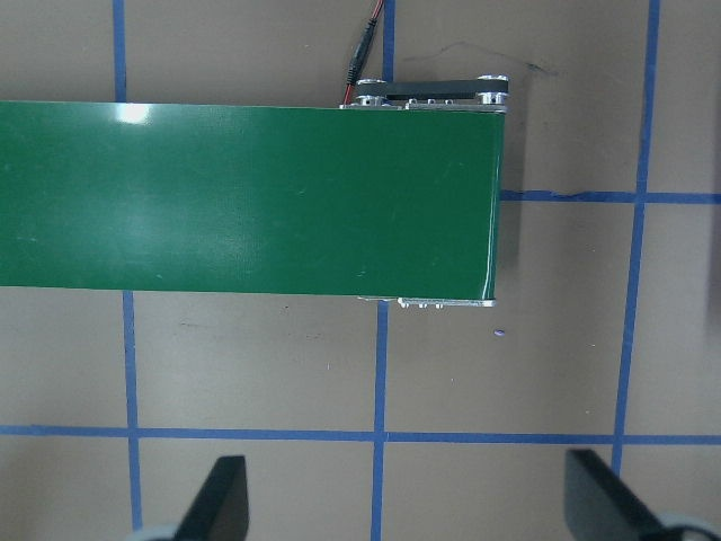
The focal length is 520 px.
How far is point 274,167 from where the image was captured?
414 millimetres

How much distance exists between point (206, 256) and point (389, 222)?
0.150 m

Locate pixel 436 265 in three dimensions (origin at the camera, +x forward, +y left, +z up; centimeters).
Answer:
(42.6, -5.8, 0.4)

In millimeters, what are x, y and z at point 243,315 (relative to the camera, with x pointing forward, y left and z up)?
(506, 118, -44)

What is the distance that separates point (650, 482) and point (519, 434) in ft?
0.486

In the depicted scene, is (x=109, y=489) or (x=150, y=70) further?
(x=109, y=489)

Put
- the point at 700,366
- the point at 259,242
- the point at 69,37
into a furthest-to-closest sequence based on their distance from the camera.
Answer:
the point at 700,366 → the point at 69,37 → the point at 259,242

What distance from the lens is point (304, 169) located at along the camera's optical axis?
41.4 cm

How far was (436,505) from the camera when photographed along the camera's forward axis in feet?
1.760

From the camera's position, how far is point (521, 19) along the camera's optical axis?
1.535ft

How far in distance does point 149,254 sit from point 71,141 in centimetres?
10.6

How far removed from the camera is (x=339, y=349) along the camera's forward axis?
0.512m

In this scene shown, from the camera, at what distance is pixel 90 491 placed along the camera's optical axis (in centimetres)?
53.2

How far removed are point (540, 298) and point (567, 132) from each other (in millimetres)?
157

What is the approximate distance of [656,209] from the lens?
493mm

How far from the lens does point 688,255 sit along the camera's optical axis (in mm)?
500

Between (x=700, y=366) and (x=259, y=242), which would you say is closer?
(x=259, y=242)

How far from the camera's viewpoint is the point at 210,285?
424 mm

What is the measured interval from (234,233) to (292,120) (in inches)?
3.99

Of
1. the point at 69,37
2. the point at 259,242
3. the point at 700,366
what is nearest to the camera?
the point at 259,242

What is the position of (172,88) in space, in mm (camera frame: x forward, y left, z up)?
(473, 175, 165)

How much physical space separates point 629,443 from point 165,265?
1.571ft

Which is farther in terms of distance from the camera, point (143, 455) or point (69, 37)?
point (143, 455)
